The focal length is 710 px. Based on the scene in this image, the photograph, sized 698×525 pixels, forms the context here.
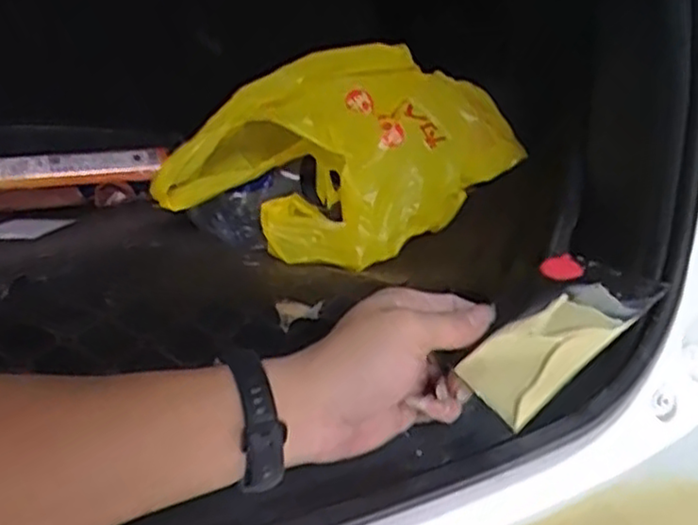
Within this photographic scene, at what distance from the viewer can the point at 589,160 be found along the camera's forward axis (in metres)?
0.58

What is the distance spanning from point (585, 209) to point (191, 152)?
0.34 meters

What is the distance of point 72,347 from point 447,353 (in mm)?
243

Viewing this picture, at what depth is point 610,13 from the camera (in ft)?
1.82

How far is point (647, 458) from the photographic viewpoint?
47.7 centimetres

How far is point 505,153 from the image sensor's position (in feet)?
2.54

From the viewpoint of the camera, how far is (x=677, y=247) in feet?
1.65

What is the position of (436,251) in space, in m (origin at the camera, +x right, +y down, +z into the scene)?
(0.088, -0.011, 0.718)

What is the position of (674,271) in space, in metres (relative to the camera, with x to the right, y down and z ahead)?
(0.230, 0.006, 0.503)

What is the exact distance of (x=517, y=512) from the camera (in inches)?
16.39

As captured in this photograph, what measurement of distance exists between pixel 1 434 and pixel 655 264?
43.2 centimetres

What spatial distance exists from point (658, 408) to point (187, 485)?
1.105 feet

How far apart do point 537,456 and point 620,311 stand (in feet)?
0.34

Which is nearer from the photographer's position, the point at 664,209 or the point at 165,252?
the point at 664,209

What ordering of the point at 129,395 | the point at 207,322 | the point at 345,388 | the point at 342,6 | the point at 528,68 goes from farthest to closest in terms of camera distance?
the point at 342,6
the point at 528,68
the point at 207,322
the point at 345,388
the point at 129,395

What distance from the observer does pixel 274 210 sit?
24.35 inches

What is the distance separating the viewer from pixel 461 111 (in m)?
0.76

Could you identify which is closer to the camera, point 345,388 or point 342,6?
point 345,388

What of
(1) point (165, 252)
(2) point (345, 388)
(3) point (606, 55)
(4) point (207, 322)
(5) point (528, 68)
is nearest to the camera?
(2) point (345, 388)

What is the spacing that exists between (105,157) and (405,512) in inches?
32.63

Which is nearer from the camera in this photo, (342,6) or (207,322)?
(207,322)

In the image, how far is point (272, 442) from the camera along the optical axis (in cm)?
33.6

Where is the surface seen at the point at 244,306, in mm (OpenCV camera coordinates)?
(-76, 32, 519)
